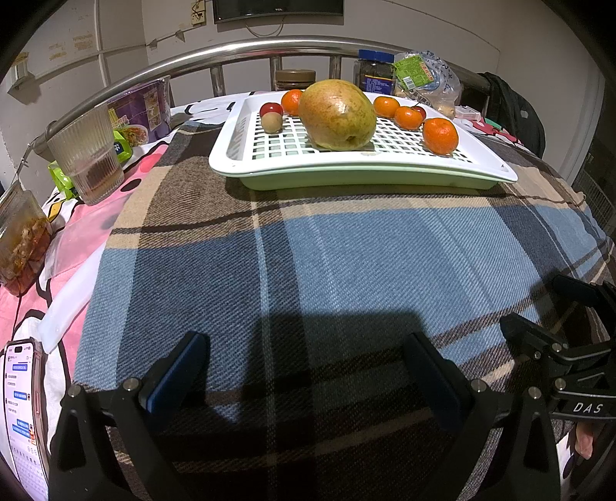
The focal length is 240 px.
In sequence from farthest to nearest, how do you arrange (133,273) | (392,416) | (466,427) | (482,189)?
(482,189) → (133,273) → (392,416) → (466,427)

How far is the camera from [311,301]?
125mm

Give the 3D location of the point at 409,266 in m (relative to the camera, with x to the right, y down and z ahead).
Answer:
(0.066, 0.001, 0.139)

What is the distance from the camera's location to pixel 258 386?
0.319 feet

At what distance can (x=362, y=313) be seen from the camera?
120 millimetres

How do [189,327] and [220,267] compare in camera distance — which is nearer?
[189,327]

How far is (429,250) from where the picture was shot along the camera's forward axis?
147 mm

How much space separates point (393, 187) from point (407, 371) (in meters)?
0.151

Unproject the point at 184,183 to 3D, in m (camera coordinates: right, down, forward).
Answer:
(-0.106, -0.073, 0.183)

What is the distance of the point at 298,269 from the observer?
13.7 cm

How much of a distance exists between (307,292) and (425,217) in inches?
4.53

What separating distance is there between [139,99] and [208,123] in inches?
4.85

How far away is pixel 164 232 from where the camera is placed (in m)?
0.151

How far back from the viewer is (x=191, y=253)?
5.63 inches

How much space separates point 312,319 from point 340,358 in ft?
0.081

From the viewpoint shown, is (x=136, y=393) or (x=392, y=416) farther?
(x=392, y=416)

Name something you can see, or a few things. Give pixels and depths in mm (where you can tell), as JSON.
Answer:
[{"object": "plaid blanket", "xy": [347, 251], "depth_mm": 146}, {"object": "white tray", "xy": [239, 131]}]

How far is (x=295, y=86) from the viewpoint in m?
0.312
